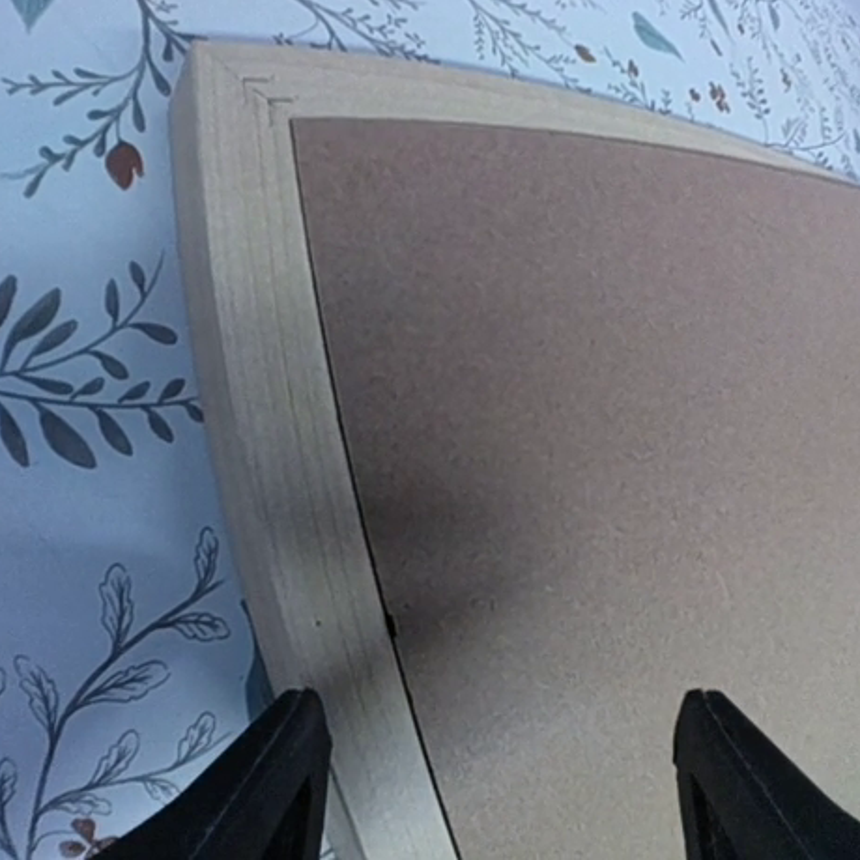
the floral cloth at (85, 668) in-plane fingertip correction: 0.076 meters to the left, 0.003 meters up.
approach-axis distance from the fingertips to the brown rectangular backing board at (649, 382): 0.084 meters.
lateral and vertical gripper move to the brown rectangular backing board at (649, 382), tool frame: 0.037 meters to the right, 0.023 meters up.
